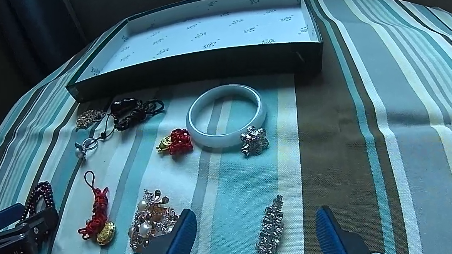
[request] If every pixel's x is replaced by image width minus x, does the long silver rhinestone clip then sit to the right or left of the red knot charm at (99, 212)?
A) right B) left
[reply] B
[request] Where should a highlight box go to cover the pearl brooch, right or left?
A) left B) right
[reply] A
[request] When swapping the long silver rhinestone clip and the red-gold charm at (176, 141), which object travels toward the right of the frame: the red-gold charm at (176, 141) or the long silver rhinestone clip?
A) the red-gold charm B) the long silver rhinestone clip
[reply] A
[request] After a 90-degree counterclockwise rotation of the image, is the red-gold charm at (176, 141) positioned above or below the red knot charm at (99, 212)?
A) below B) above
[reply] B
[request] Which direction of camera yaw, right or left, would bring the pearl brooch closer to the middle of the image?
A) right B) left
[reply] B
